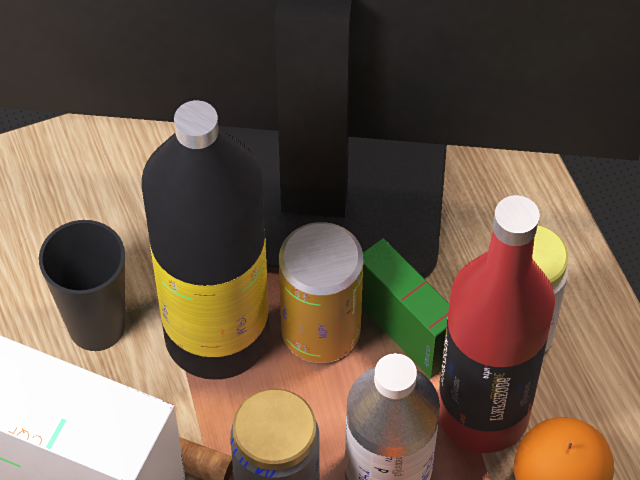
From the lens, the box @ <404, 306> is about 4.9 feet away.
The bottle @ <496, 336> appears at a camera distance of 4.4 feet.
The camera depth at the monitor @ <344, 90> is 4.7 feet.
The z-distance from the camera to the point at <219, 373> is 5.0 feet.
The range from the camera to the point at <522, 38> is 4.6 feet.
Along the camera's viewing axis, the point at <583, 125> is 4.9 feet out.
The monitor @ <344, 90> lies at a distance from the bottle @ <496, 336> of about 0.8 feet.
